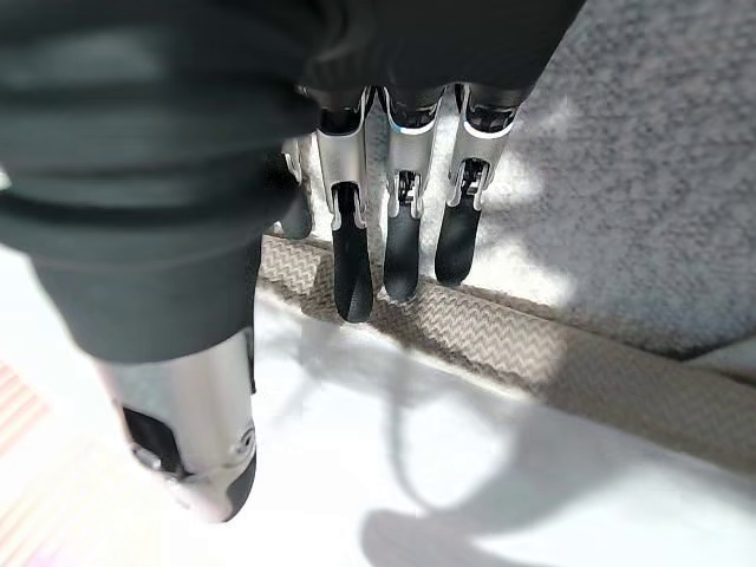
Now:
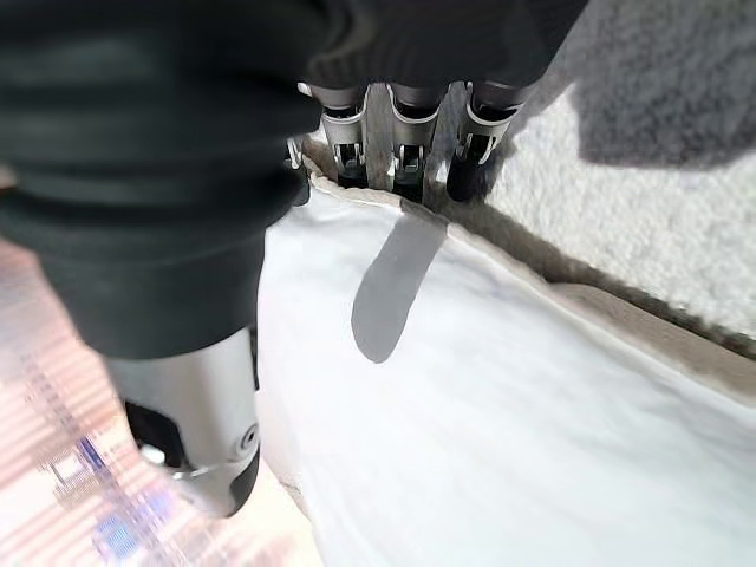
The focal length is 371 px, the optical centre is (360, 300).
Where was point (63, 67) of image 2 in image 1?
on the gripper
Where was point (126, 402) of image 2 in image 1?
on the gripper
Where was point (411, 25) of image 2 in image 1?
on the gripper
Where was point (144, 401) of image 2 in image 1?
on the gripper
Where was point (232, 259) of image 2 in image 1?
on the gripper
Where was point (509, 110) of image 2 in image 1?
on the gripper
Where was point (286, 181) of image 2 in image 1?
on the gripper
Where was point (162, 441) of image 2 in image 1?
on the gripper
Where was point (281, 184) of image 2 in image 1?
on the gripper
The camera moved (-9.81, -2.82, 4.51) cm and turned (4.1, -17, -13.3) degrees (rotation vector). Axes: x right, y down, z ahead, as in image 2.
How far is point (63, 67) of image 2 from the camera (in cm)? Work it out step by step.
Match in image 1: it moves with the camera, so can't triangulate
Estimated depth ≈ 3.9 cm
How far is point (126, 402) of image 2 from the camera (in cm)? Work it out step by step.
Match in image 1: it moves with the camera, so can't triangulate
Estimated depth ≈ 7.1 cm
